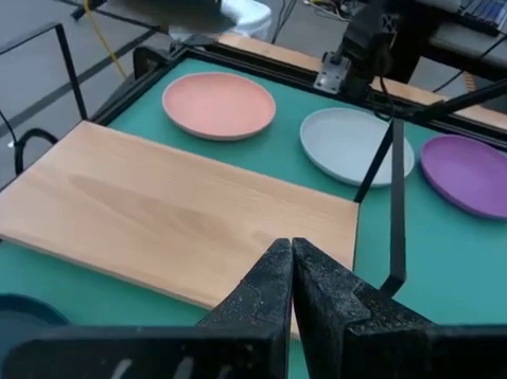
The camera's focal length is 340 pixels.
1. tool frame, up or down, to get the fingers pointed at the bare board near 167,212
Down.
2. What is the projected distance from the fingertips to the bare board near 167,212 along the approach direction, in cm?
26.6 cm.
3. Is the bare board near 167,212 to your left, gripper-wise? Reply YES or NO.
YES.
